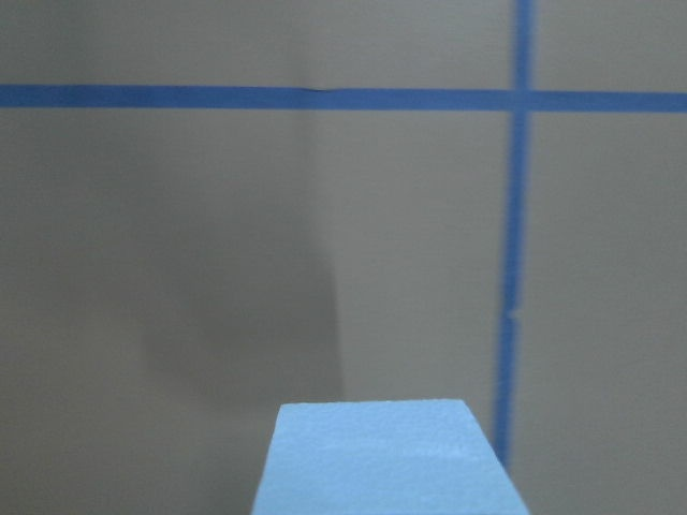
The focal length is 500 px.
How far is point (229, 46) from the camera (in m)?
0.227
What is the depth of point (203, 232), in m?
0.234
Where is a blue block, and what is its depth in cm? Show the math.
Pixel: (394, 456)
Endpoints: (267, 457), (495, 457)
Size in pixels = 495 - 267 = 228 px
True size ≈ 6.0 cm
Depth = focal length * true size / size in pixels = 500 * 6.0 / 228 = 13.2 cm
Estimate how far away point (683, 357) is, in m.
0.260
